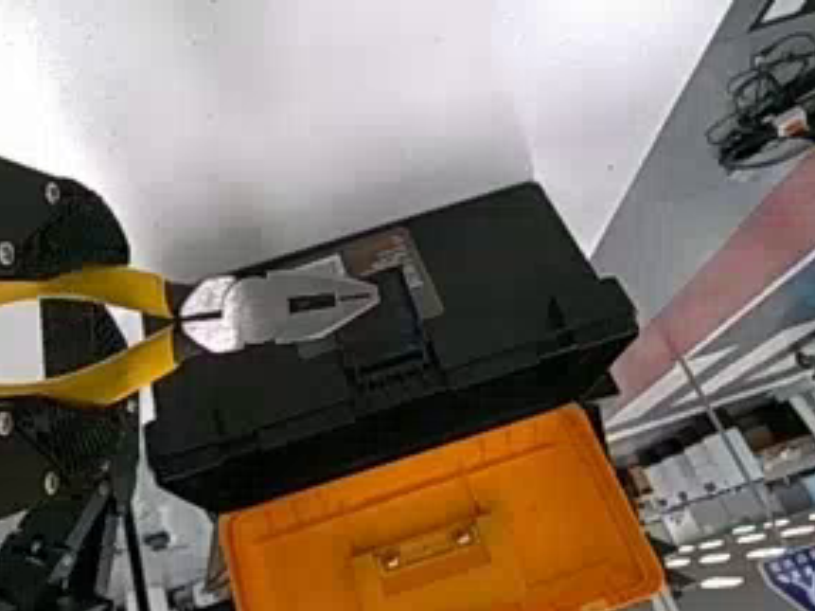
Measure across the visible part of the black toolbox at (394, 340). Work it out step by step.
Real size: about 32.6 cm
Edge pixels: (158, 415), (597, 277)
Apparent size = sqrt((597 - 158)^2 + (415 - 277)^2) = 460 px
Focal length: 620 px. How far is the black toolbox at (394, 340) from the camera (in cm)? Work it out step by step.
Distance from the camera = focal length * real size / apparent size = 620 * 32.6 / 460 = 43.9 cm
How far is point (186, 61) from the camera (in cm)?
30.3
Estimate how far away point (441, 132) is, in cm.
40.5
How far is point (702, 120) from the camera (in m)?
1.878
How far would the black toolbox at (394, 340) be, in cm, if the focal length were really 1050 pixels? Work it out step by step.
Distance from the camera = focal length * real size / apparent size = 1050 * 32.6 / 460 = 74.4 cm
